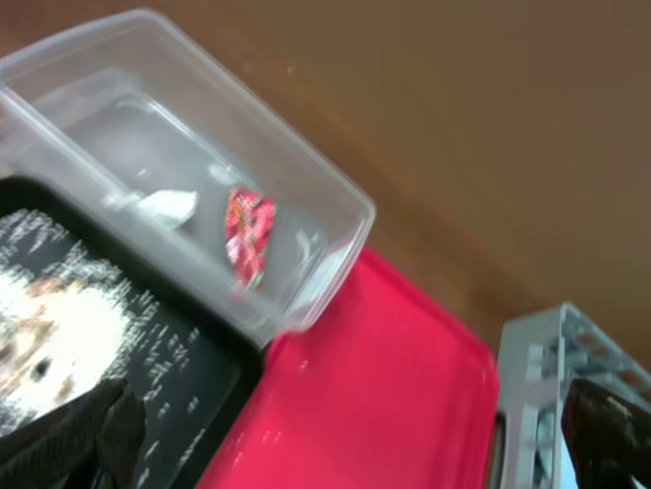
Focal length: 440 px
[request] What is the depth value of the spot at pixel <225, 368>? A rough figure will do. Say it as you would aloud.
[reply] Seventeen inches.
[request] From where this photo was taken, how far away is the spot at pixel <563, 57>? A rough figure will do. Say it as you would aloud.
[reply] Twenty inches.
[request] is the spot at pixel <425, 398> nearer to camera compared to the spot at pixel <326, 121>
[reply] Yes.
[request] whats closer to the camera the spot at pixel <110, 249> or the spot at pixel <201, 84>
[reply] The spot at pixel <110, 249>.
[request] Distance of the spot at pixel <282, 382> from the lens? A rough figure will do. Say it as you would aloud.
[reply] Eighteen inches.
